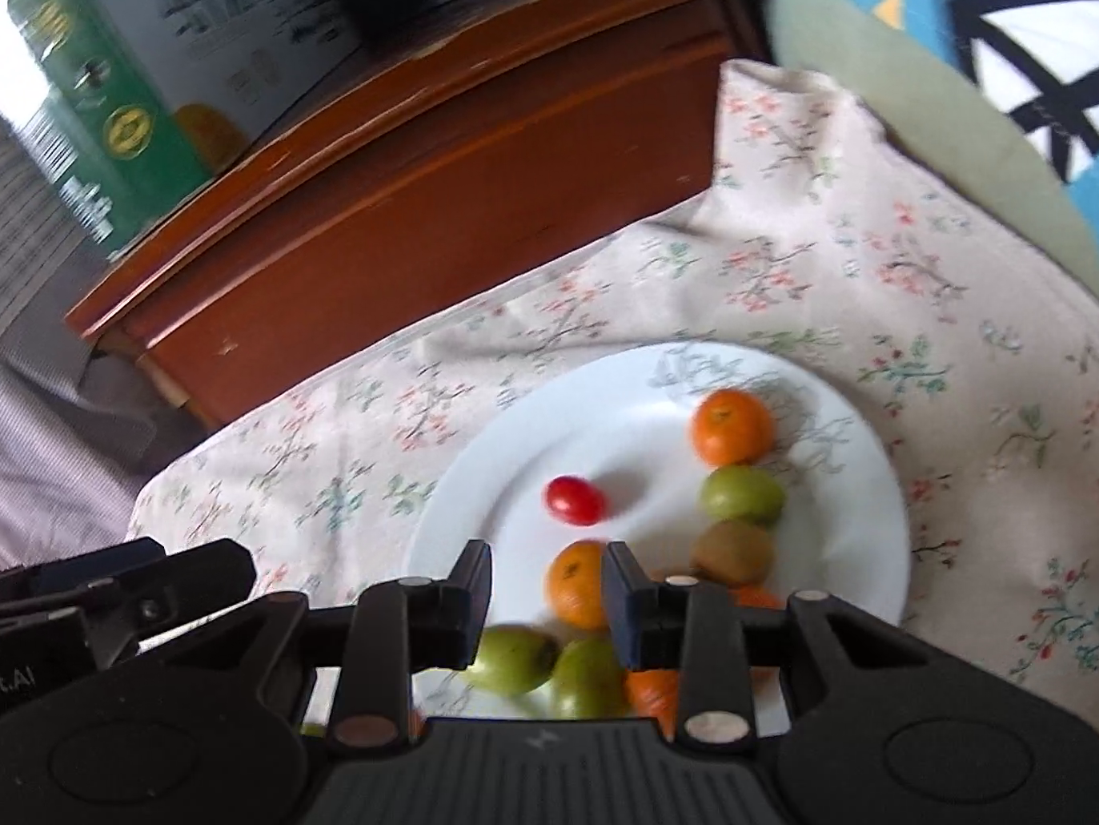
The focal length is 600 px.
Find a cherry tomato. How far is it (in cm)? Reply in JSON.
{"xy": [572, 500], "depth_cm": 24.1}
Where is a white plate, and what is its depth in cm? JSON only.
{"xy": [864, 452], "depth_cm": 20.0}
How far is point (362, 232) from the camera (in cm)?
32.8
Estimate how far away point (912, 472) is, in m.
0.198
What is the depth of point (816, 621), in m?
0.077
